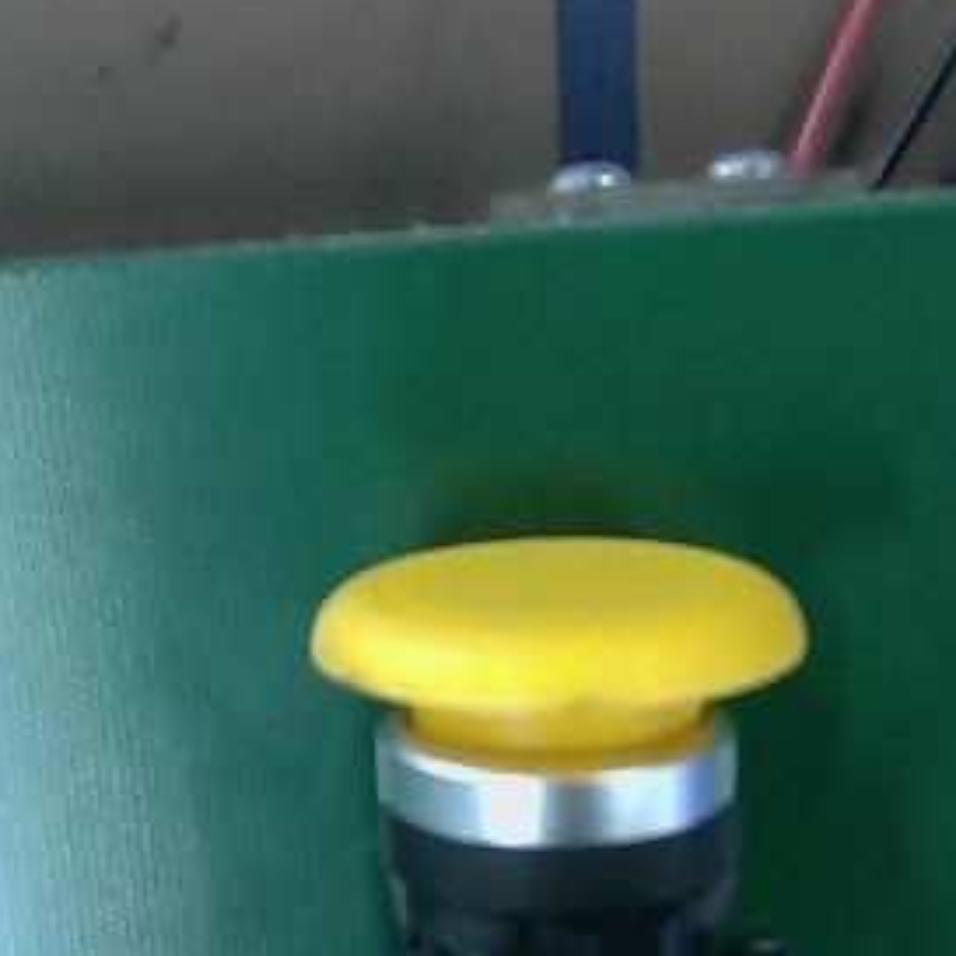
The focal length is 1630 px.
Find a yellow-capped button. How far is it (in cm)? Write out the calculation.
Pixel: (530, 653)
Opposite edges: (320, 667), (803, 635)
Span in the image = √((803 - 320)² + (667 - 635)²) = 484 px
True span ≈ 4.0 cm
Distance from the camera = focal length · true span / span in the image = 1630 · 4.0 / 484 = 13.5 cm
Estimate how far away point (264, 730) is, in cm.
15.4
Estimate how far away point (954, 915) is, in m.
0.155
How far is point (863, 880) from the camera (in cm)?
15.5
